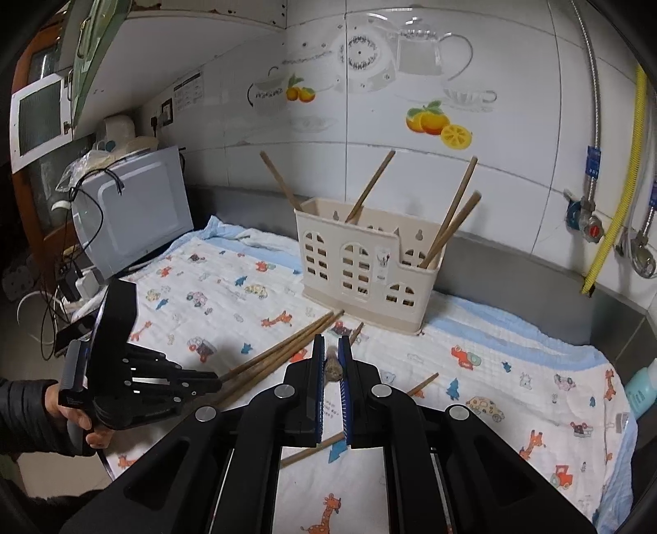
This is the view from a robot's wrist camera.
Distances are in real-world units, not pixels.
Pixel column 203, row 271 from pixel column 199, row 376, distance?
27.8 centimetres
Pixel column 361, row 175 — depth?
39.5 centimetres
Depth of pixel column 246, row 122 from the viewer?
44.9 centimetres
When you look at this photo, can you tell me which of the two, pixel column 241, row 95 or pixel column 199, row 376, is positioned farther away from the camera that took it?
pixel column 241, row 95
